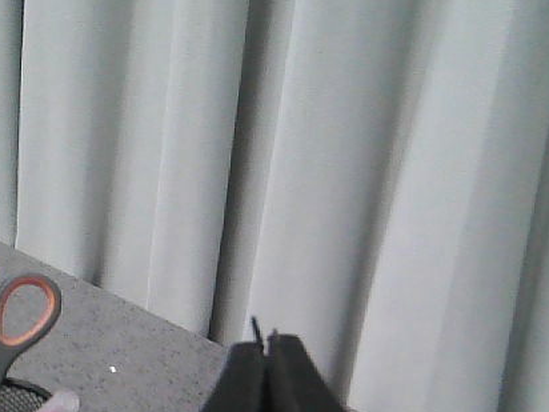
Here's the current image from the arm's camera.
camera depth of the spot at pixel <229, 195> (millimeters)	650
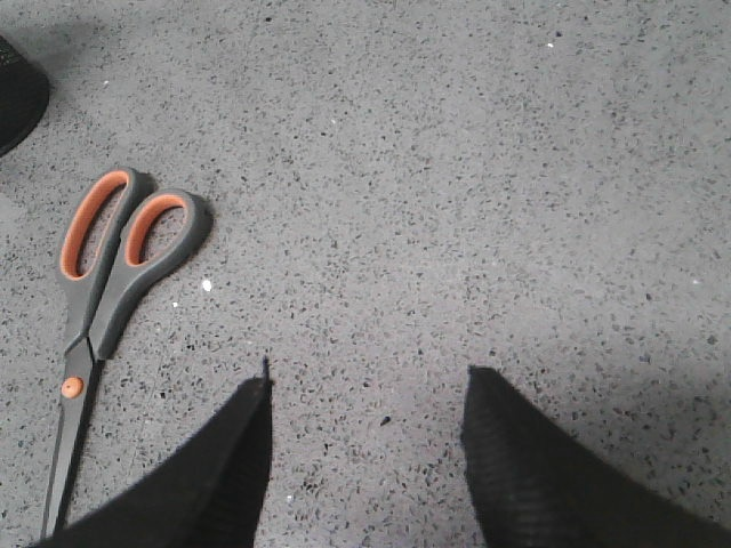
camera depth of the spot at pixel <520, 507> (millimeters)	83
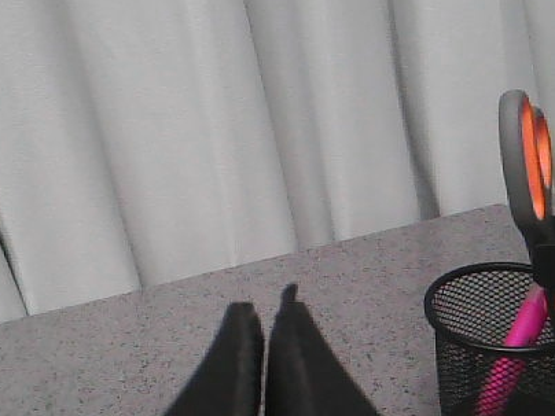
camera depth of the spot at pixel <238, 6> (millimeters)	576
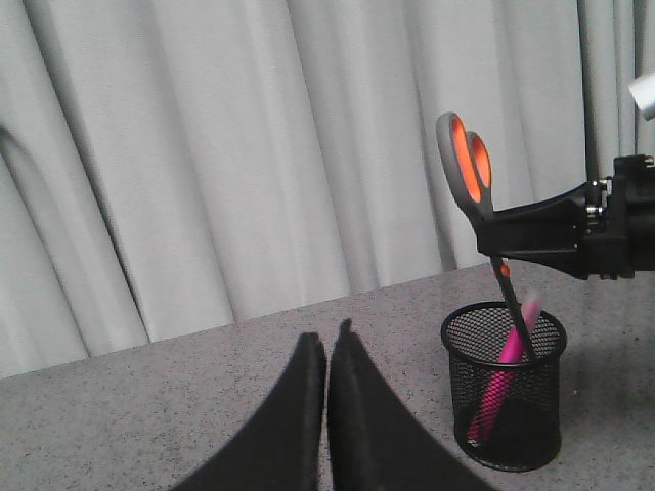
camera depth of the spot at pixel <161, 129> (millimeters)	564
